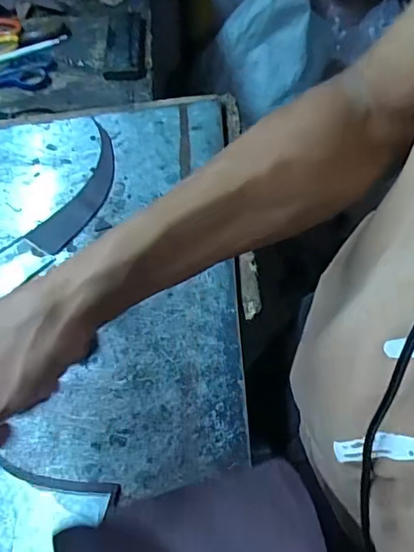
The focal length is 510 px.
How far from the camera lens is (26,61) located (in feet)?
2.494

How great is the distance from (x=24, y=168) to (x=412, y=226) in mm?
489

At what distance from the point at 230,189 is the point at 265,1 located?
1.042m

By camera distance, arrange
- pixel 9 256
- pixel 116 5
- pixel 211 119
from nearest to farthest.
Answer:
pixel 9 256
pixel 211 119
pixel 116 5

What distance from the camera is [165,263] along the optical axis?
308 millimetres

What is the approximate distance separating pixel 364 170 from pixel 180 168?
0.962 feet

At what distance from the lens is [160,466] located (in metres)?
0.438

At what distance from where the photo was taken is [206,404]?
46.2 centimetres

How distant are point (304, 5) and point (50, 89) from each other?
2.413 feet

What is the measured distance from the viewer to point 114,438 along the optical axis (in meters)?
0.453

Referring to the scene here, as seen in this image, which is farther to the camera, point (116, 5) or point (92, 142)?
point (116, 5)

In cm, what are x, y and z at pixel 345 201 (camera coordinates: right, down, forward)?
(9.4, -5.1, 35.3)

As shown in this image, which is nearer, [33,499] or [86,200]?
[33,499]

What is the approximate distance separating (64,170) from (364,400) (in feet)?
1.516

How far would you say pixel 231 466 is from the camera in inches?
16.90

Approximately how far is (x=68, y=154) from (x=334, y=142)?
0.399 meters

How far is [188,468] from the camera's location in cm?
43.5

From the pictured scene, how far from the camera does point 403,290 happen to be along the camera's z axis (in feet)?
0.873

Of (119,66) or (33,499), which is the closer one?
(33,499)

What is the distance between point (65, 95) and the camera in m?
0.731

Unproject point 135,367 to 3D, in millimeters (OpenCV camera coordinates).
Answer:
(-69, 88, 487)

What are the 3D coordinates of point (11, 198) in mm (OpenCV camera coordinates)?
(-230, -90, 606)

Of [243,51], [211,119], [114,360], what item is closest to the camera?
[114,360]
